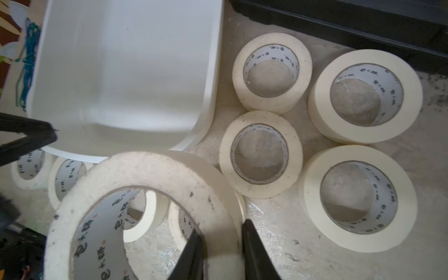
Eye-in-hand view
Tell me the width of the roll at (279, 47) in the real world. 11.2 cm
